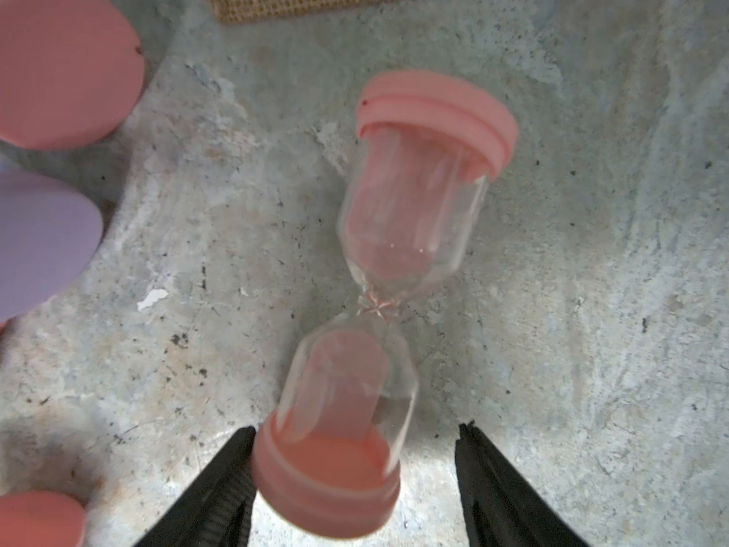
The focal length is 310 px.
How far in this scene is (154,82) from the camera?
0.327 ft

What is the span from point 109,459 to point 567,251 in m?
0.181

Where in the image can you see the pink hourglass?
[401, 223]

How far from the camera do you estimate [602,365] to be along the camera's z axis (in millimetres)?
122

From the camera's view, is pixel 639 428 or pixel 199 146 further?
pixel 639 428

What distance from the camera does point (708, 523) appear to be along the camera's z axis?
13.1 centimetres

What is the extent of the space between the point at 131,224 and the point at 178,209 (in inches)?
0.66

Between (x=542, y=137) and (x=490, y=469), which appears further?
(x=542, y=137)

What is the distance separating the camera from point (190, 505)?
0.208ft

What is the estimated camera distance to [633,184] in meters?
0.118

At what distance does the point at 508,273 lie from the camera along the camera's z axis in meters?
0.116

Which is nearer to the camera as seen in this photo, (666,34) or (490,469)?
(490,469)

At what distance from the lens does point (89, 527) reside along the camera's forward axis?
10.8 cm

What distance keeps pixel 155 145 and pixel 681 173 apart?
0.191 metres

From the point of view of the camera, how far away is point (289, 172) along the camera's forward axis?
0.346 feet

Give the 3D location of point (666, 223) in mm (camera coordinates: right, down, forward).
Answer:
(114, -18, 120)

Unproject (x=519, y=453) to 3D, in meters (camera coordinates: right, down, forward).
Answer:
(0.060, 0.065, 0.122)
